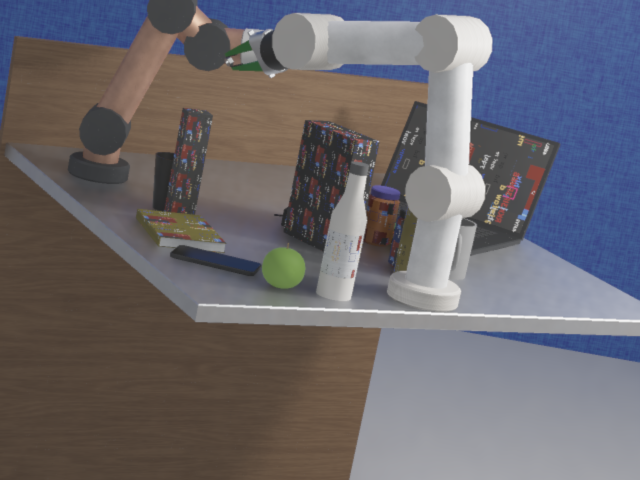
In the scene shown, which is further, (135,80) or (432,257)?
(135,80)

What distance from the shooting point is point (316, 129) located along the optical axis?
3.208m

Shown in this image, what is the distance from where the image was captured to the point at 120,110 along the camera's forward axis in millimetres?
3369

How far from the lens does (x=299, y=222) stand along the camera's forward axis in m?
3.248

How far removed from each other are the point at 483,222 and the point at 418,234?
689mm

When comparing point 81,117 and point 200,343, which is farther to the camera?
point 200,343

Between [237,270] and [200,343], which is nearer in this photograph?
[237,270]

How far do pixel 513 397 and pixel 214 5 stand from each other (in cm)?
159.4

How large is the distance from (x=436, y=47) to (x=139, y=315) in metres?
1.226

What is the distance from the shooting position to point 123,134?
336.4 centimetres

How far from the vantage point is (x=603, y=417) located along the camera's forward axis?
209.54 inches

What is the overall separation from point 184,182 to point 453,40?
61.8 centimetres

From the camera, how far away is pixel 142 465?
3.958m

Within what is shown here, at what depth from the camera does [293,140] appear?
12.729 feet

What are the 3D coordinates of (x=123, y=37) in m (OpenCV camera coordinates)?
(-0.642, -0.662, 5.647)

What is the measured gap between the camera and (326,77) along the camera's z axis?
3869 mm

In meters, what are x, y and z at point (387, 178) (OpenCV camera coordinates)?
(0.146, -0.133, 3.746)
